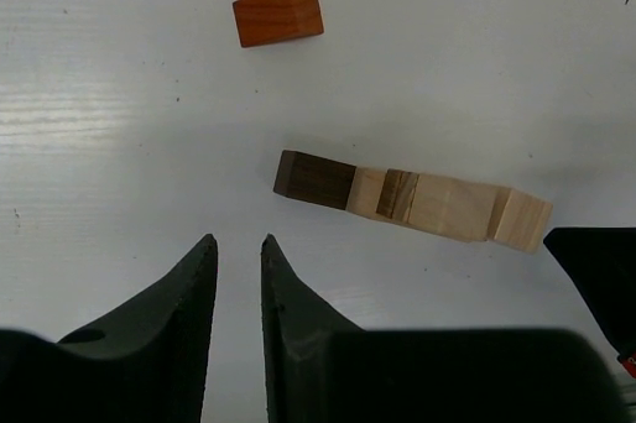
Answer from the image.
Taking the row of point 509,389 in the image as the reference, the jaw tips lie above it.
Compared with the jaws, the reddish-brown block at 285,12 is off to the right.
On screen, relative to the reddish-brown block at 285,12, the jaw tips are lower.
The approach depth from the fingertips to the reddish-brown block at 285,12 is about 19 centimetres.
